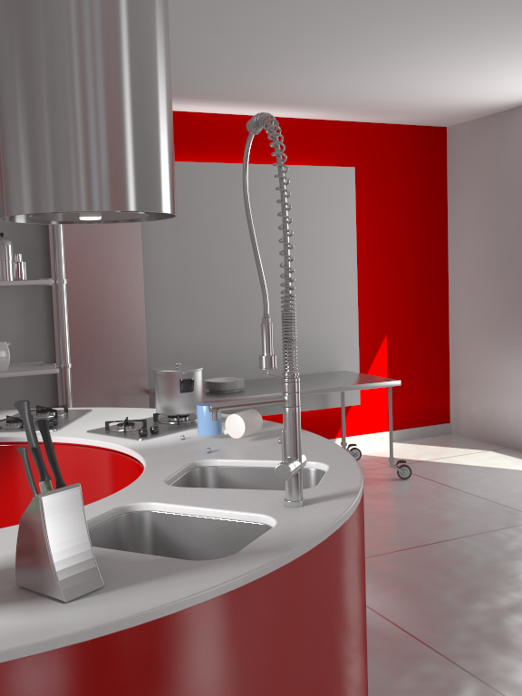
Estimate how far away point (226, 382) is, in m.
5.184
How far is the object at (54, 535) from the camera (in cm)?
141.5
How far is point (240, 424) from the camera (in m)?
2.571
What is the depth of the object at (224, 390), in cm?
519.8
